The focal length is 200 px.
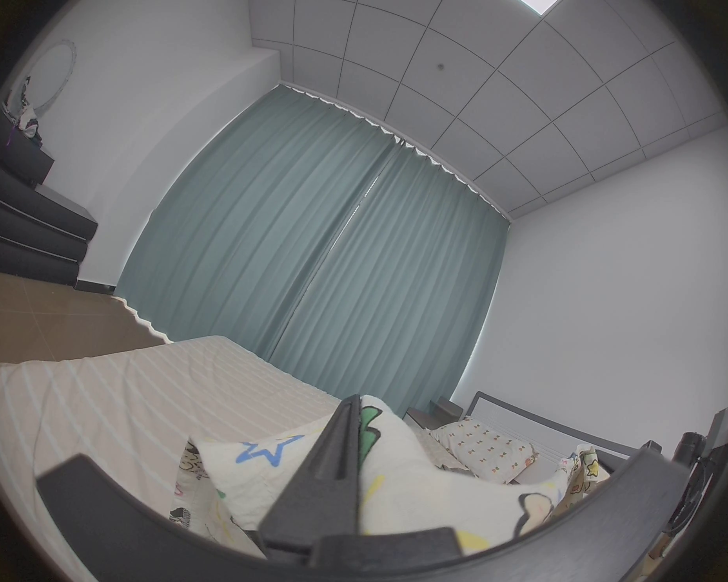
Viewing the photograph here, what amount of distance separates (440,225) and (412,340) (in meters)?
1.167

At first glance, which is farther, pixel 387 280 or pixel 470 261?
pixel 470 261

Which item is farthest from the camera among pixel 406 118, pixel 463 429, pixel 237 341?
pixel 406 118

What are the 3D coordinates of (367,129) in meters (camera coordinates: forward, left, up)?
(1.864, -0.049, 1.761)

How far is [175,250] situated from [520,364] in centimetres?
296.9

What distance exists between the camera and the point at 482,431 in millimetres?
1127

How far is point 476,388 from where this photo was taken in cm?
154.8

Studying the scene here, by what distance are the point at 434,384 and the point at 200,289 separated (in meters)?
2.209

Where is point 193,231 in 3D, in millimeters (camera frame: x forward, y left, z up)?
(1365, 1450, 512)

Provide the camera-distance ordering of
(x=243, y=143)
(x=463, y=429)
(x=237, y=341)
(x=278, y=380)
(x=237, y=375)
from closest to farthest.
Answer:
(x=237, y=375) → (x=278, y=380) → (x=463, y=429) → (x=237, y=341) → (x=243, y=143)

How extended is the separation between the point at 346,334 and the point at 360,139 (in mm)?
1945

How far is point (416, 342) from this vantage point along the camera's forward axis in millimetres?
1723

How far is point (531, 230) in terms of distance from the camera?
180.1 cm

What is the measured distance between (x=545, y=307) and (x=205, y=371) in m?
2.219

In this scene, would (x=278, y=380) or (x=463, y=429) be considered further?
(x=463, y=429)

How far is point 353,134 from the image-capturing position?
1.810m

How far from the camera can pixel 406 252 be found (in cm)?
178.7

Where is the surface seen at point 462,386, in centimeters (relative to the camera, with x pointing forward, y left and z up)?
(171.2, -94.6, -91.1)

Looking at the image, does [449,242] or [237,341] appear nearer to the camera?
[237,341]

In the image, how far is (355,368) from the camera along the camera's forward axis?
1.572 m

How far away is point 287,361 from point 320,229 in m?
1.088

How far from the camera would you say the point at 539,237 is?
5.438ft

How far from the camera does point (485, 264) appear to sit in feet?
6.605
